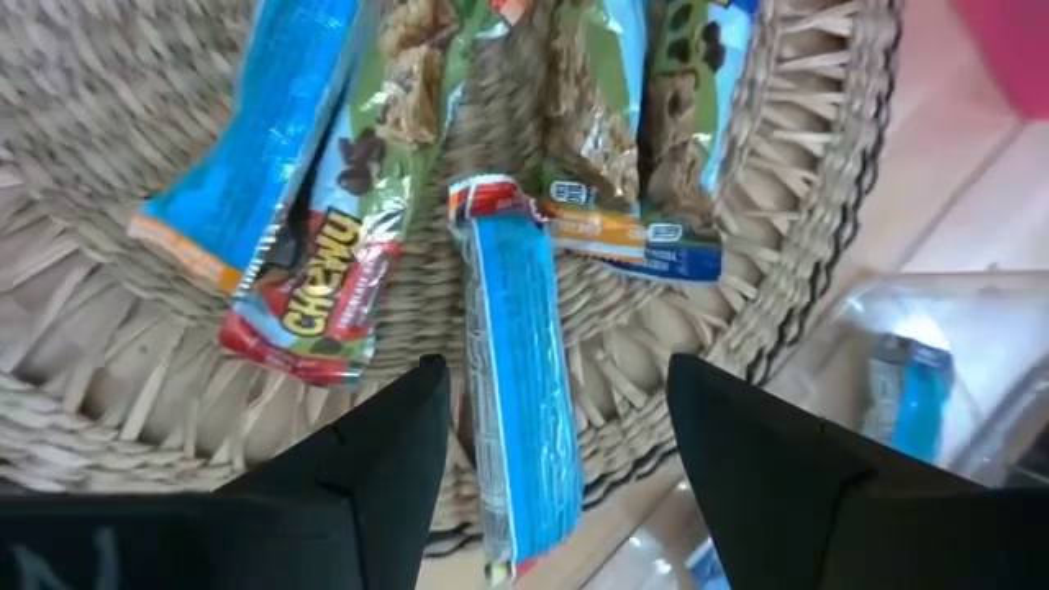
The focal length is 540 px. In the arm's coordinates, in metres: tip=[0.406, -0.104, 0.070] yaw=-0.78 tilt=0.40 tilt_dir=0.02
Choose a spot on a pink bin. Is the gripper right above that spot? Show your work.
Pink bin: at (1018, 58)
Spot straight below the gripper: (511, 343)
Offset right in the image ≈ 0.225 m
Offset up in the image ≈ 0.108 m
Image right, in the arm's axes = (cos(yaw), sin(yaw)) = (cos(-0.78), sin(-0.78)) = (0.711, -0.703)
Image up, in the arm's axes = (-sin(yaw), cos(yaw)) = (0.703, 0.711)
Move = offset right × image right + offset up × image up = 0.225 × (0.711, -0.703) + 0.108 × (0.703, 0.711) = (0.236, -0.081) m
New position = tip + move = (0.406, -0.104) + (0.236, -0.081) = (0.642, -0.185) m
Distance to move = √(0.236² + (-0.081)²) = 0.250 m
Lined up (within 0.02 m)? 0.250 ≥ 0.02, so no
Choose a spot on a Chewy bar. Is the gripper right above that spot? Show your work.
Chewy bar: at (530, 472)
Spot straight below the gripper: (511, 343)
Offset right in the image ≈ 0.007 m
Offset up in the image ≈ -0.041 m
Image right, in the arm's axes = (cos(yaw), sin(yaw)) = (cos(-0.78), sin(-0.78)) = (0.711, -0.703)
Image up, in the arm's axes = (-sin(yaw), cos(yaw)) = (0.703, 0.711)
Move = offset right × image right + offset up × image up = 0.007 × (0.711, -0.703) + (-0.041) × (0.703, 0.711) = (-0.024, -0.034) m
New position = tip + move = (0.406, -0.104) + (-0.024, -0.034) = (0.382, -0.138) m
Distance to move = √((-0.024)² + (-0.034)²) = 0.042 m
Lined up (within 0.02 m)? 0.042 ≥ 0.02, so no
